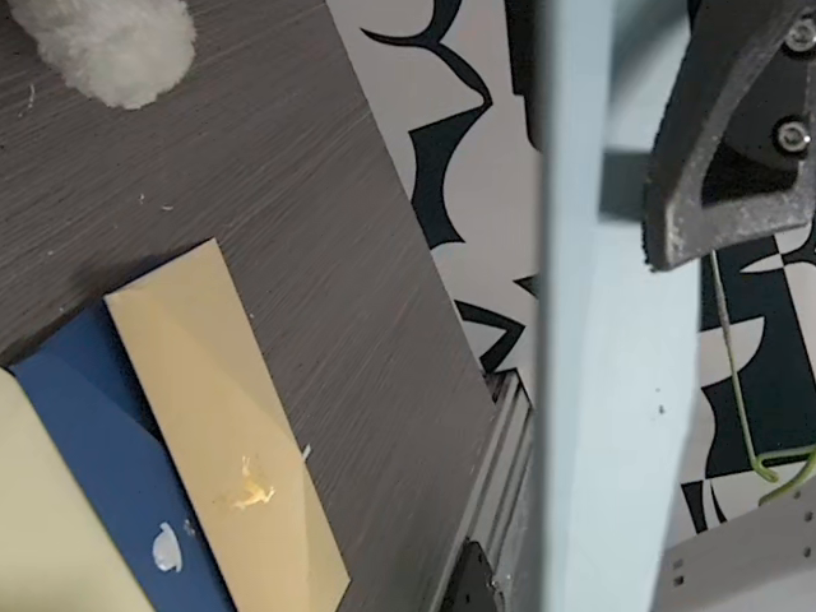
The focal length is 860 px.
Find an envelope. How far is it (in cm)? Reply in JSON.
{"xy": [263, 511], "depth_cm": 43.4}
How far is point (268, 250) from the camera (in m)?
0.549
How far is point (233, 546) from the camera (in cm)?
42.6
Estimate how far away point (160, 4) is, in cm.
38.2
